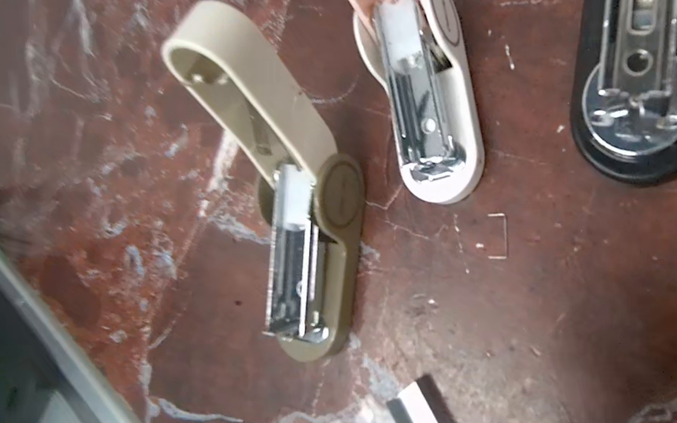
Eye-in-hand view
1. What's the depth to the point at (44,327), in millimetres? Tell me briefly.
288 mm, roughly.
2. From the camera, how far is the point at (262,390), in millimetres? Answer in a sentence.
The camera is 208 mm from the point at (262,390).
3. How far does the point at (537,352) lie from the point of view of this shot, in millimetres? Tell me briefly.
About 149 mm.
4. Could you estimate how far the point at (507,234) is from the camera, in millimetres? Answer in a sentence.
It's 156 mm away.
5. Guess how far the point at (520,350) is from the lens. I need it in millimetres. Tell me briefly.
Estimated at 152 mm.
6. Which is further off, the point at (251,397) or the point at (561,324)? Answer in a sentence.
The point at (251,397) lies farther out.
